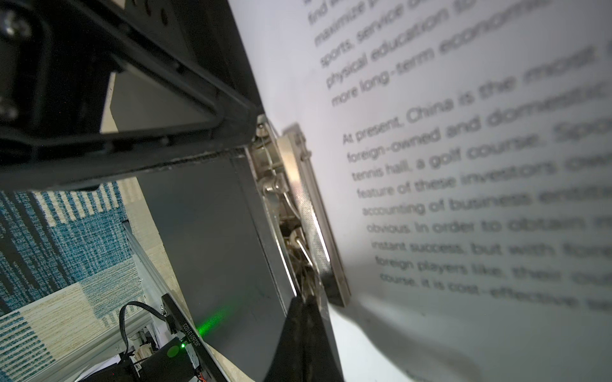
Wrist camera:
The spot at pixel (x=91, y=202) is at a depth of 439 millimeters.
Between the spot at pixel (x=389, y=168) and the spot at pixel (x=345, y=352), the one that comes first in depth is the spot at pixel (x=389, y=168).
For the spot at pixel (x=48, y=342) versus the spot at pixel (x=139, y=326), the deeper object is the spot at pixel (x=139, y=326).
The straight-line distance between the spot at pixel (x=48, y=342) and the spot at pixel (x=345, y=352) is 717 millimeters.
From the lens, the spot at pixel (x=206, y=145) is about 80 millimeters away.
A string stretched from the spot at pixel (x=139, y=326) to the spot at pixel (x=91, y=202) would measure 382 millimeters.
The distance of the spot at pixel (x=206, y=145) from the spot at pixel (x=107, y=15) is about 49 millimeters.
The distance between the lens and the spot at pixel (x=107, y=15) is 71 millimeters.
